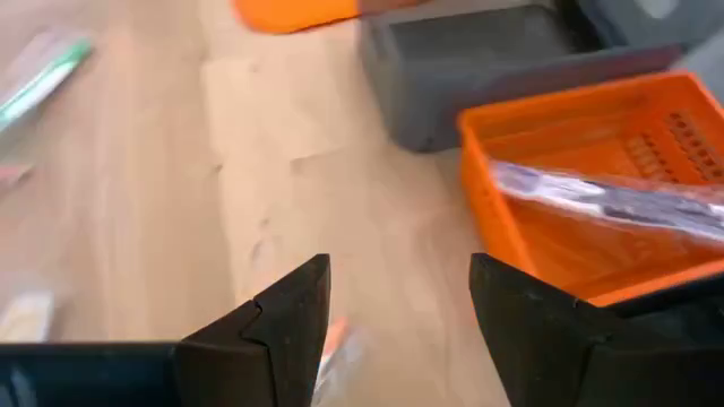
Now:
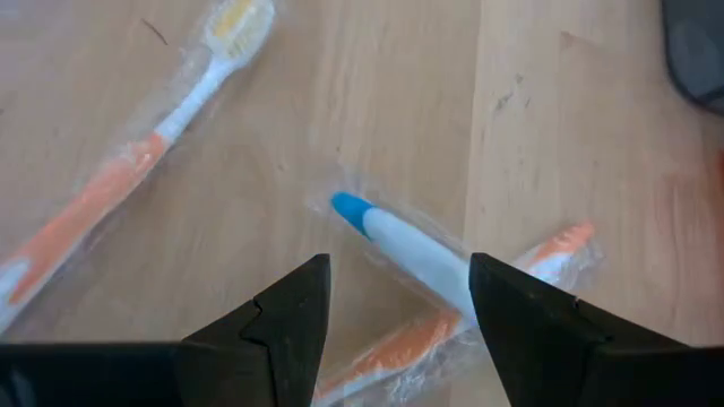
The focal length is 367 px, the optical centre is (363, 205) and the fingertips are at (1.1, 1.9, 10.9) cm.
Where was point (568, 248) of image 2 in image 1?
[326, 353]
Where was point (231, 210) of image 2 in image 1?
out of view
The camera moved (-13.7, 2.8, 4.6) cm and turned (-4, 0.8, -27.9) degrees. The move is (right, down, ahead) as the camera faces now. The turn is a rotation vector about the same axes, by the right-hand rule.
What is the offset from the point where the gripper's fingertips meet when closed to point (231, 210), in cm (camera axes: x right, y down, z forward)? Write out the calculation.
Match in image 1: out of view, so can't triangulate
Estimated depth ≈ 12.7 cm
Right of the camera = (x − centre x) × depth / focal length = (231 − 363) × 12.7 / 367 = -4.6 cm
Down from the camera = (y − centre y) × depth / focal length = (210 − 205) × 12.7 / 367 = 0.2 cm
From the fingertips = (right, down, depth) − fingertips = (-4.6, 0.2, 12.7) − (1.1, 1.9, 10.9) = (-5.7, -1.7, 1.8) cm
Between the fingers? no
